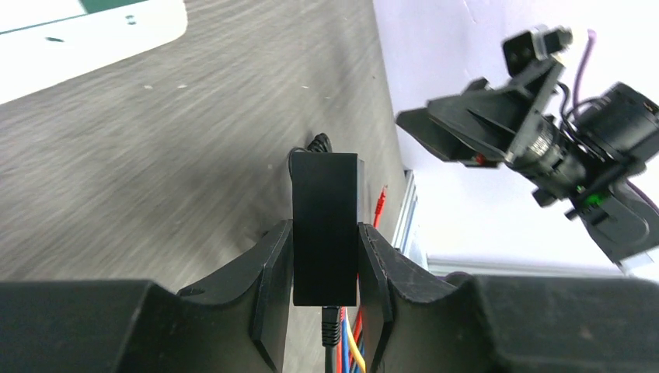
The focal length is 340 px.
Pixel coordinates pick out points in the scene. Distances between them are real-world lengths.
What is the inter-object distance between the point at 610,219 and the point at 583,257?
1.605ft

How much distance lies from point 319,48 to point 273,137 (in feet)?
0.426

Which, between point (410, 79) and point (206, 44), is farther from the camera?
point (410, 79)

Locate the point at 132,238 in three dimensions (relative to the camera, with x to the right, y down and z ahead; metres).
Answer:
(-0.093, 0.024, 0.157)

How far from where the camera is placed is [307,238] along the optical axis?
0.140 m

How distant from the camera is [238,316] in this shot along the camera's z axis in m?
0.066

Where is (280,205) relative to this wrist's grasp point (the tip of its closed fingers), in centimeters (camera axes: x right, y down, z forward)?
(-3.6, -0.4, 12.0)

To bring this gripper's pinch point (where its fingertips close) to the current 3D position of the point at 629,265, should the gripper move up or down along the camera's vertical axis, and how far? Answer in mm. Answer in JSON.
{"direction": "down", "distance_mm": 62}

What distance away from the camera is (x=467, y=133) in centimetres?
28.8

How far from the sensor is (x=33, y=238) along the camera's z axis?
122 millimetres

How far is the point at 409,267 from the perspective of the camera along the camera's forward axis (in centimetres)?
9.1

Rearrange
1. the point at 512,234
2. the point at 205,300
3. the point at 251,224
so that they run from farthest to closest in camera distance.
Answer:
the point at 512,234, the point at 251,224, the point at 205,300

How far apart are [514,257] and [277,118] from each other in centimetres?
72.9

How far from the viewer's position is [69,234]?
13.3 centimetres

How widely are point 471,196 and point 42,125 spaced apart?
72.0 cm

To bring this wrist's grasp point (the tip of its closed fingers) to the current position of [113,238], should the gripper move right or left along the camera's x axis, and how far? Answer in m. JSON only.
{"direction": "left", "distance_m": 0.093}

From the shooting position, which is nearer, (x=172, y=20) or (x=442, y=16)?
(x=172, y=20)

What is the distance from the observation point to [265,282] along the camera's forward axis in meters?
0.090

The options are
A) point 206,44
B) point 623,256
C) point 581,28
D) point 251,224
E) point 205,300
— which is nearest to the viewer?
point 205,300

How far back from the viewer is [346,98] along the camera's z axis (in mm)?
401

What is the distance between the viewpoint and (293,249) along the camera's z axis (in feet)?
0.446

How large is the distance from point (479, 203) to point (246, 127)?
0.619m

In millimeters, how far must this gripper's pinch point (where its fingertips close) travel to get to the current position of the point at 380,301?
71

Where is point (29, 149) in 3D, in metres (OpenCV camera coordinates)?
(-0.110, -0.014, 0.121)

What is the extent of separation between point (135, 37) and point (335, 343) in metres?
0.174

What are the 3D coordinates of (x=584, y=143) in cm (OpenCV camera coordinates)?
(24.9, -4.3, 32.5)

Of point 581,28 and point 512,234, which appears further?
point 512,234
